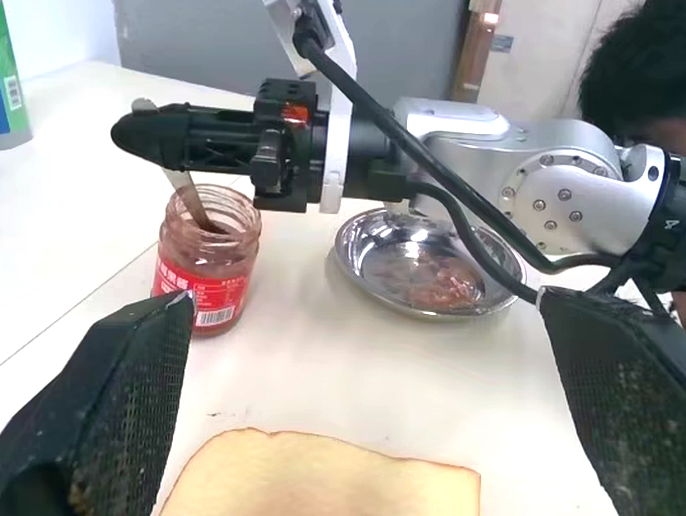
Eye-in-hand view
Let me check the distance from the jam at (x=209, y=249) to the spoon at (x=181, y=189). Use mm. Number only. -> 36
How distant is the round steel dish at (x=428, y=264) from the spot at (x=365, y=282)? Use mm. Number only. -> 70
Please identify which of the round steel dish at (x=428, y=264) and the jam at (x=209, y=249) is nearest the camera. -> jam
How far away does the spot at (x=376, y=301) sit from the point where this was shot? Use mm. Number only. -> 353
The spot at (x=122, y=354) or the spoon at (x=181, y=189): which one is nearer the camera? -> spot at (x=122, y=354)
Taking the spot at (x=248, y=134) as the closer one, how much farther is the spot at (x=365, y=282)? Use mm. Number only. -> 107
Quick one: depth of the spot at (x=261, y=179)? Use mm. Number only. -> 237
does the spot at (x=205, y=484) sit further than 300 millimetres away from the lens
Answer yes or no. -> no
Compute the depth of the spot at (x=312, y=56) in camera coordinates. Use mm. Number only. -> 202
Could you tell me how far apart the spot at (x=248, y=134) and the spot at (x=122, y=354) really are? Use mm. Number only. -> 185
